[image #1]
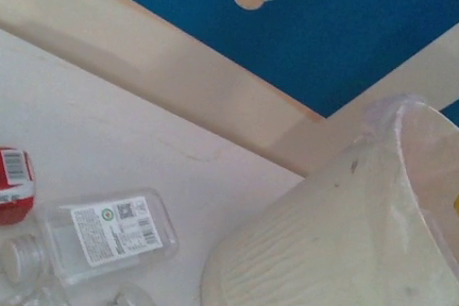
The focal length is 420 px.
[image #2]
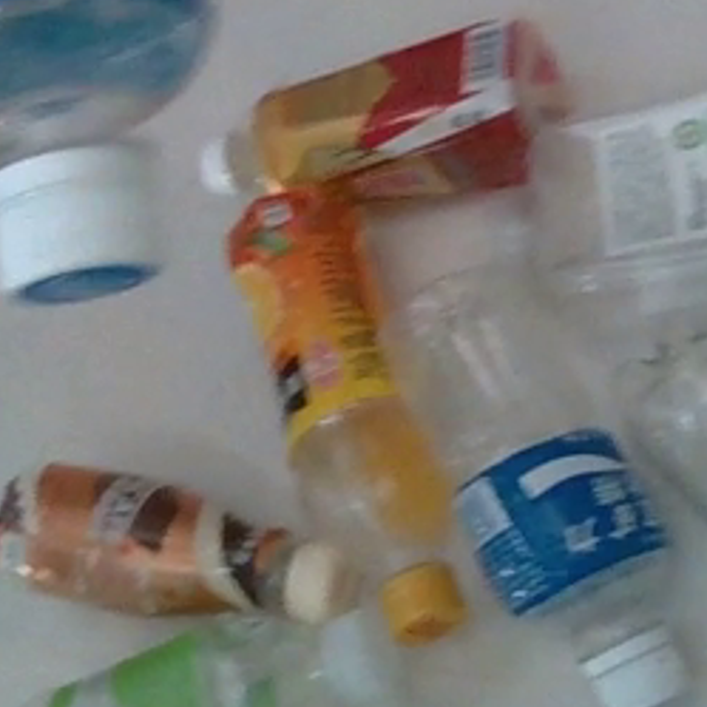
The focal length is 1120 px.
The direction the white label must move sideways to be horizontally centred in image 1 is right.
